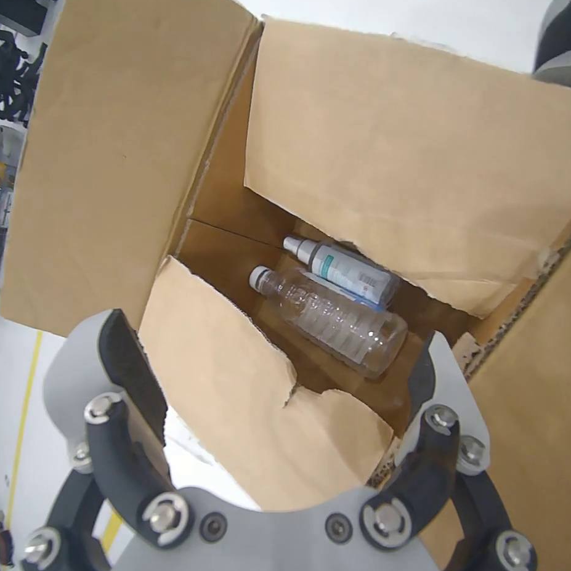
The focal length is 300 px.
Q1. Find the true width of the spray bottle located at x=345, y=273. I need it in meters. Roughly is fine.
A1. About 0.04 meters.

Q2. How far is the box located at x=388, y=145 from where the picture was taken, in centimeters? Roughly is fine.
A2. About 18 centimeters.

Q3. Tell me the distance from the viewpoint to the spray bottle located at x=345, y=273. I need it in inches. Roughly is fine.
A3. About 12 inches.

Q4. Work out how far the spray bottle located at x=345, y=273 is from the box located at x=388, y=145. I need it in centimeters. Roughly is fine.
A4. About 13 centimeters.

